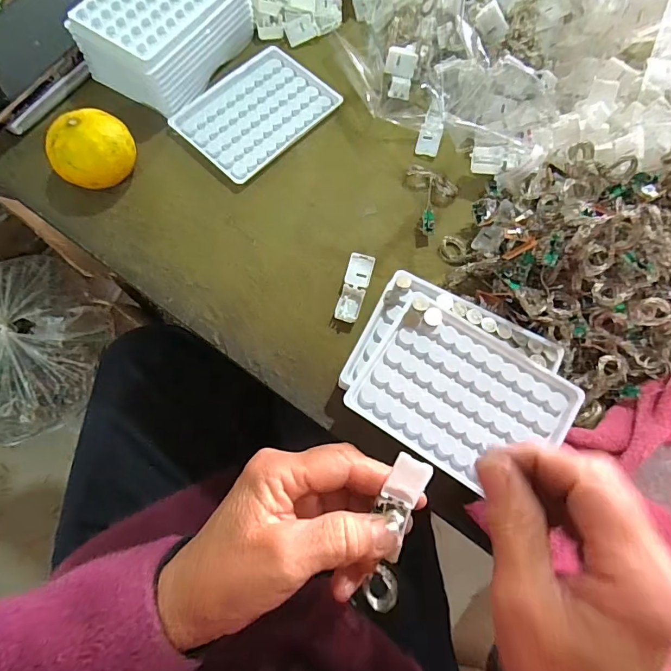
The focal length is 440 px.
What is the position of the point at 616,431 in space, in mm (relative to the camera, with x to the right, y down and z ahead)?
(195, 67, 301)

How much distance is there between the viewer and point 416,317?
297mm

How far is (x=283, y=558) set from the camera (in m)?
0.197

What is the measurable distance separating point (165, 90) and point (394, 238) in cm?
22.8

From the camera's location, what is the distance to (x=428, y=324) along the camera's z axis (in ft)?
0.973

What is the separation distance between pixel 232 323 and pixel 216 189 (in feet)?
0.398

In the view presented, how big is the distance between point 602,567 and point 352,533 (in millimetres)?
105

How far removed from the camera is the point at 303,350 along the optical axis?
0.328 metres

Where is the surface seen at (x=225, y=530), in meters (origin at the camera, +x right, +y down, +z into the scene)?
(-0.054, 0.095, 0.213)

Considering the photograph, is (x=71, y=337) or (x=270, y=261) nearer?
(x=270, y=261)

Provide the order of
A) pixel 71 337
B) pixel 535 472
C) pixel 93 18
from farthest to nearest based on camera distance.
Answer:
pixel 71 337 → pixel 93 18 → pixel 535 472

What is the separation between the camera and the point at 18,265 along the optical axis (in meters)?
0.911

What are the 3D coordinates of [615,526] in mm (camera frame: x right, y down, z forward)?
(112, 76, 174)

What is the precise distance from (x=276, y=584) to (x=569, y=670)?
120 millimetres

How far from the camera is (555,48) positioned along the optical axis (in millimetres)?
391

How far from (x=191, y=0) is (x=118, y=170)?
0.517 feet

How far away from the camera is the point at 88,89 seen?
398 mm

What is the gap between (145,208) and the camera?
1.194 feet

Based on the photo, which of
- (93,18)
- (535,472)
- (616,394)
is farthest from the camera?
(93,18)

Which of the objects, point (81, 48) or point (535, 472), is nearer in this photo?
point (535, 472)

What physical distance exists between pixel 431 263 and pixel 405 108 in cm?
15.0

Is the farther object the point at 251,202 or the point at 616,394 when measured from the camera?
the point at 251,202

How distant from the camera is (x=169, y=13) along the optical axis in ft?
1.172
